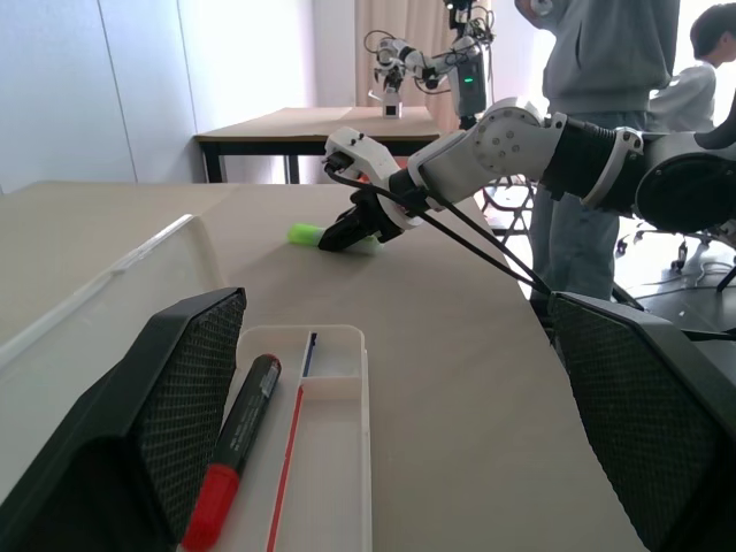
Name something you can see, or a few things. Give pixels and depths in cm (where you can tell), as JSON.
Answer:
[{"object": "red marker", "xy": [235, 443], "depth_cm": 24.3}, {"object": "person", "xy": [598, 70]}]

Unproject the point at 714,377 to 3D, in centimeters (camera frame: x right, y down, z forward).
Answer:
(4.9, 1.4, 6.3)

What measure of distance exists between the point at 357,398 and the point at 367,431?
0.132 feet

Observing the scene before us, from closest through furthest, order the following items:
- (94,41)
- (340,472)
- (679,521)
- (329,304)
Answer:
(679,521) < (340,472) < (329,304) < (94,41)

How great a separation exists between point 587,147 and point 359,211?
0.739 ft

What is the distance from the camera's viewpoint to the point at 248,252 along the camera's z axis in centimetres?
52.9

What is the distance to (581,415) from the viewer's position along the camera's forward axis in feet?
0.287

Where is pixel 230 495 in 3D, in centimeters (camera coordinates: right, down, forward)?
(-6.8, 10.7, 22.1)

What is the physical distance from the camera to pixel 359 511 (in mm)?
218

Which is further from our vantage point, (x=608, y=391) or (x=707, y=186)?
(x=707, y=186)

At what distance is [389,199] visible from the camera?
0.456 metres

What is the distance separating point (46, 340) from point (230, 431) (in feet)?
0.367

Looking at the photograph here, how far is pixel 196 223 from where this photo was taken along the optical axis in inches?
10.81

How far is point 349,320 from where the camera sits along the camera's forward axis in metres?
0.398

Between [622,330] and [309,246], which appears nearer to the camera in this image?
[622,330]

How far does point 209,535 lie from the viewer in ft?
0.664

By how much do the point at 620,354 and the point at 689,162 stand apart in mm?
332

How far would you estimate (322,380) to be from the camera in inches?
11.63
